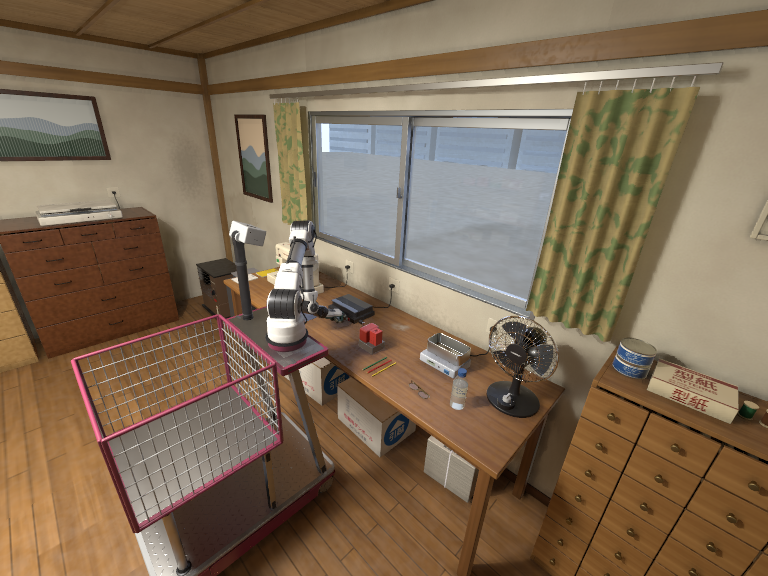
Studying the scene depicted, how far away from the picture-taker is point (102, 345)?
2855 millimetres

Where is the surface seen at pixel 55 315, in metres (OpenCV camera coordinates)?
(-2.453, 0.205, 2.602)

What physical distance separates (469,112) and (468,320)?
38.66 inches

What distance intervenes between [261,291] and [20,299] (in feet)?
6.959

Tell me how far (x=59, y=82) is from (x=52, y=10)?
26.74 inches

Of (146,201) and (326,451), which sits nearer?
(326,451)

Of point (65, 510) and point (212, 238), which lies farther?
point (212, 238)

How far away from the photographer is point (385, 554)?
60.26 inches

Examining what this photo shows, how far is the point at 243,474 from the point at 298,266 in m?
1.066

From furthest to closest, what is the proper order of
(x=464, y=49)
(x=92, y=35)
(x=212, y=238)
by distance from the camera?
1. (x=212, y=238)
2. (x=92, y=35)
3. (x=464, y=49)

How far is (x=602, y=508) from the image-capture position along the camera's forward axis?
123.0 centimetres

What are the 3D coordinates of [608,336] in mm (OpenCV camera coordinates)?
(827, 179, 1283)

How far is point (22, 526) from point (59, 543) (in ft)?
0.750

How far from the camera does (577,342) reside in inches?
57.11

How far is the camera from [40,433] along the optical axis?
6.675ft

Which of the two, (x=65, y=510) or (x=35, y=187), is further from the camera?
(x=35, y=187)

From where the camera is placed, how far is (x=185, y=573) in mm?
1301

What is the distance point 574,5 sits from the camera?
1.167 meters

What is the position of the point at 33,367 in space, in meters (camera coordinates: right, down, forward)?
(-2.583, 0.586, 2.567)

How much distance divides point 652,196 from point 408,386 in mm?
1098

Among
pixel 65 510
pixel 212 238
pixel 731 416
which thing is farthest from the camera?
pixel 212 238

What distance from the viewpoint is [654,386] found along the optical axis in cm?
109.0

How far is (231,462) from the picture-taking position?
1.285 m
